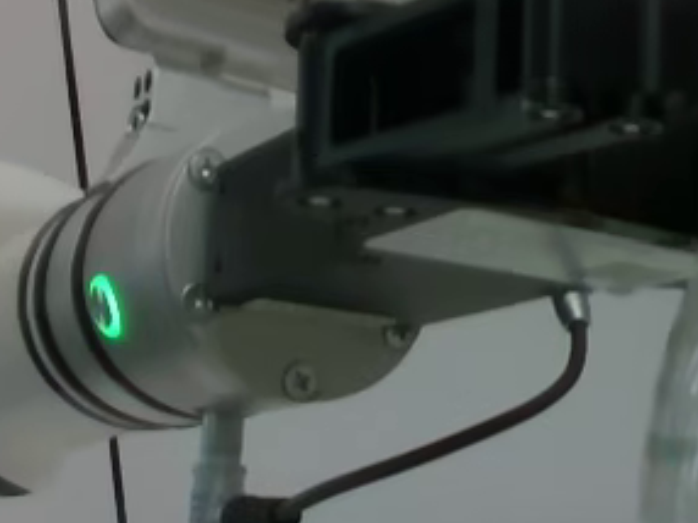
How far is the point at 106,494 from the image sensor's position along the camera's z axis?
0.74 metres

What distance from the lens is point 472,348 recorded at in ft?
2.55

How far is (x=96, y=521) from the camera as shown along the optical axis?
2.434 feet

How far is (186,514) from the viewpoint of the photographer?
75.7 cm

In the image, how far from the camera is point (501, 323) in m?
0.78
